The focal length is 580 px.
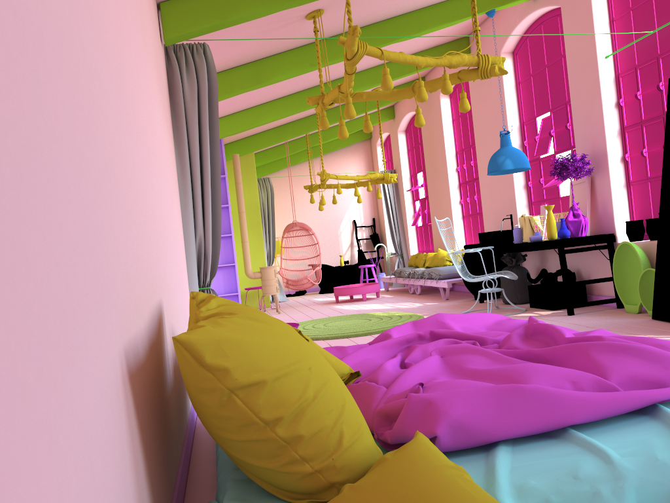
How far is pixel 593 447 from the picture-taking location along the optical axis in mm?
1811

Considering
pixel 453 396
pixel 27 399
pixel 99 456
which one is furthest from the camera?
pixel 453 396

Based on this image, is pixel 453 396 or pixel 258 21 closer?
pixel 453 396

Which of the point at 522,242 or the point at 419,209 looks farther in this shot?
the point at 419,209

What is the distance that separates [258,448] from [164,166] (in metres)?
2.24

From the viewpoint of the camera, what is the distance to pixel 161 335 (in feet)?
7.57

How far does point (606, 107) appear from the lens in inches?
248

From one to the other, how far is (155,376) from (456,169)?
9.32 metres

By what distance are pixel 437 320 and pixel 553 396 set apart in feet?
4.61

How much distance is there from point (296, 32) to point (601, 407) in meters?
5.21

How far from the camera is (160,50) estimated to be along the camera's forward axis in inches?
167

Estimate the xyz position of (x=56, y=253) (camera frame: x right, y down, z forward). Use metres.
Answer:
(-0.45, -0.01, 0.93)

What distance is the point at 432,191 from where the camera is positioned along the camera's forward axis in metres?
11.4

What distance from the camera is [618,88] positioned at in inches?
248

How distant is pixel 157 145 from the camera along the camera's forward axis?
120 inches

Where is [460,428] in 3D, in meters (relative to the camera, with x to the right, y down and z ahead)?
(0.40, 0.54, 1.84)

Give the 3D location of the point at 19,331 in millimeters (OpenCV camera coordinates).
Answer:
(-396, 91, 728)

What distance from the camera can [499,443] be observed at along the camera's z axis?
6.30ft

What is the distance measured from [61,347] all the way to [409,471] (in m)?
0.94

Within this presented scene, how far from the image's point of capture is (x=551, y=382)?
2.06 metres

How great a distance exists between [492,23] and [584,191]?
10.6ft

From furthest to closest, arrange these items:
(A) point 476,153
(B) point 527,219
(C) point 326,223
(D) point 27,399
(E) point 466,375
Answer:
1. (C) point 326,223
2. (A) point 476,153
3. (B) point 527,219
4. (E) point 466,375
5. (D) point 27,399

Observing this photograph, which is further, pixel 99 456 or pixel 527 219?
pixel 527 219
